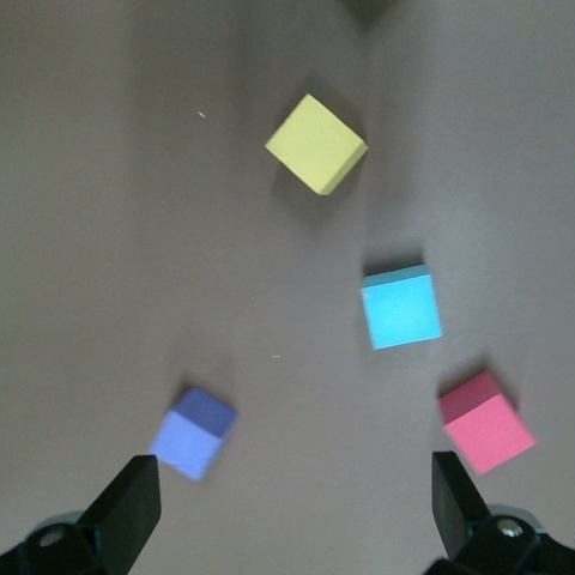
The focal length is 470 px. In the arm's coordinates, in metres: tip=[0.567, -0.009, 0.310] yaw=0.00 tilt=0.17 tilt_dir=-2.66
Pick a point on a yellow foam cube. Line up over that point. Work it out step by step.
Yellow foam cube: at (315, 144)
Where the gripper would land: (360, 288)
Gap right in the picture ≈ -0.034 m
Gap up in the picture ≈ 0.135 m
Picture right, in the arm's axes = (cos(yaw), sin(yaw)) = (cos(0.00), sin(0.00)) = (1.000, 0.000)
Picture up, in the arm's axes = (-sin(yaw), cos(yaw)) = (0.000, 1.000)
Move = gap right × picture right + gap up × picture up = -0.034 × (1.000, 0.000) + 0.135 × (0.000, 1.000) = (-0.034, 0.135) m
Goal = tip + move = (0.567, -0.009) + (-0.034, 0.135) = (0.533, 0.126) m
Distance to move = √((-0.034)² + 0.135²) = 0.139 m
Lined up before the move (within 0.02 m)? 0.139 ≥ 0.02, so no
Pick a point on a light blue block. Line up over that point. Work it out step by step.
Light blue block: at (398, 298)
Where the gripper would land: (360, 288)
Gap right in the picture ≈ 0.037 m
Gap up in the picture ≈ 0.003 m
Picture right, in the arm's axes = (cos(yaw), sin(yaw)) = (cos(0.00), sin(0.00)) = (1.000, 0.000)
Picture up, in the arm's axes = (-sin(yaw), cos(yaw)) = (0.000, 1.000)
Move = gap right × picture right + gap up × picture up = 0.037 × (1.000, 0.000) + 0.003 × (0.000, 1.000) = (0.037, 0.003) m
Goal = tip + move = (0.567, -0.009) + (0.037, 0.003) = (0.604, -0.006) m
Distance to move = √(0.037² + 0.003²) = 0.037 m
Lined up before the move (within 0.02 m)? 0.037 ≥ 0.02, so no
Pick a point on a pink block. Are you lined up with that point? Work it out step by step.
Pink block: at (483, 424)
Where the gripper would land: (360, 288)
Gap right in the picture ≈ 0.116 m
Gap up in the picture ≈ -0.113 m
Picture right, in the arm's axes = (cos(yaw), sin(yaw)) = (cos(0.00), sin(0.00)) = (1.000, 0.000)
Picture up, in the arm's axes = (-sin(yaw), cos(yaw)) = (0.000, 1.000)
Move = gap right × picture right + gap up × picture up = 0.116 × (1.000, 0.000) + (-0.113) × (0.000, 1.000) = (0.116, -0.113) m
Goal = tip + move = (0.567, -0.009) + (0.116, -0.113) = (0.683, -0.122) m
Distance to move = √(0.116² + (-0.113)²) = 0.162 m
Lined up (within 0.02 m)? 0.162 ≥ 0.02, so no
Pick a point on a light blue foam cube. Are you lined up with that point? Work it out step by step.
Light blue foam cube: at (195, 428)
Where the gripper would land: (360, 288)
Gap right in the picture ≈ -0.161 m
Gap up in the picture ≈ -0.135 m
Picture right, in the arm's axes = (cos(yaw), sin(yaw)) = (cos(0.00), sin(0.00)) = (1.000, 0.000)
Picture up, in the arm's axes = (-sin(yaw), cos(yaw)) = (0.000, 1.000)
Move = gap right × picture right + gap up × picture up = -0.161 × (1.000, 0.000) + (-0.135) × (0.000, 1.000) = (-0.161, -0.135) m
Goal = tip + move = (0.567, -0.009) + (-0.161, -0.135) = (0.406, -0.144) m
Distance to move = √((-0.161)² + (-0.135)²) = 0.210 m
Lined up (within 0.02 m)? 0.210 ≥ 0.02, so no
